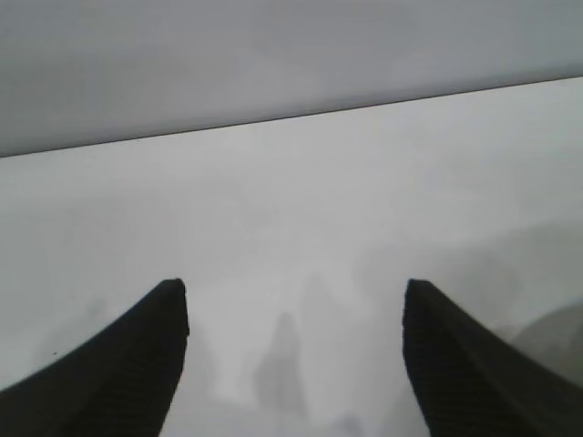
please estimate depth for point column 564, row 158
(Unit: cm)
34.0
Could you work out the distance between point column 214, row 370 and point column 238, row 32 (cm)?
17.6
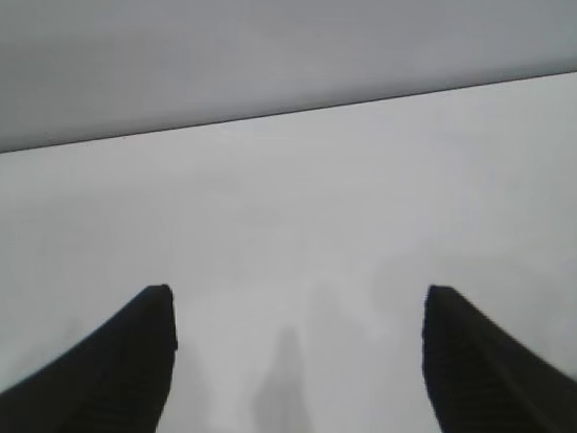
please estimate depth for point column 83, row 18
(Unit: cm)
23.1
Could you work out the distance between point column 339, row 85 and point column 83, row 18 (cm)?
14.7
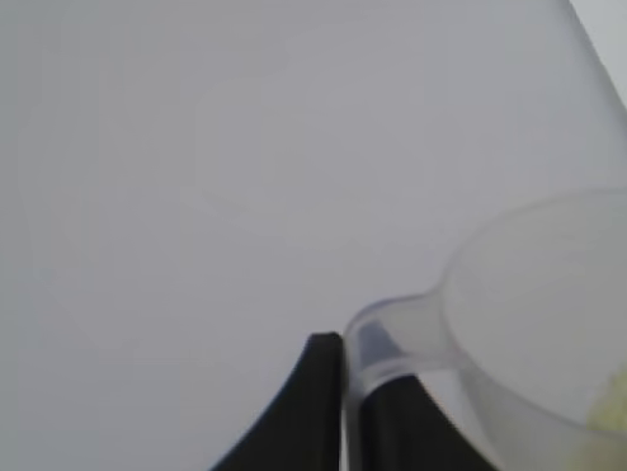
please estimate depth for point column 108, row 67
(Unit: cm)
61.7
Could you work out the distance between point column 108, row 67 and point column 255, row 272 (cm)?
25.2
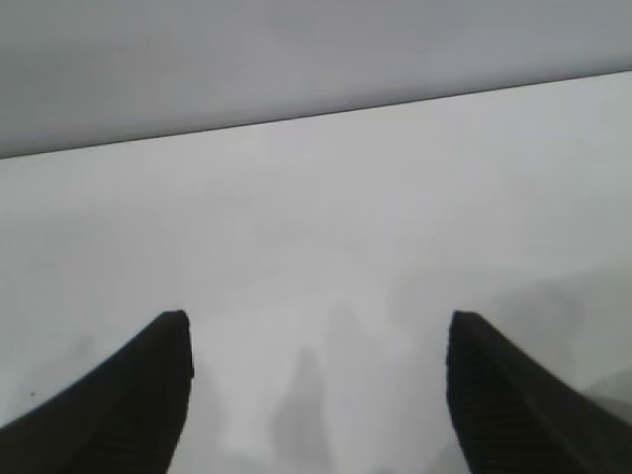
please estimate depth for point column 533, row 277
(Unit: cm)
29.5
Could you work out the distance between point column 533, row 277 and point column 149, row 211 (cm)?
20.0
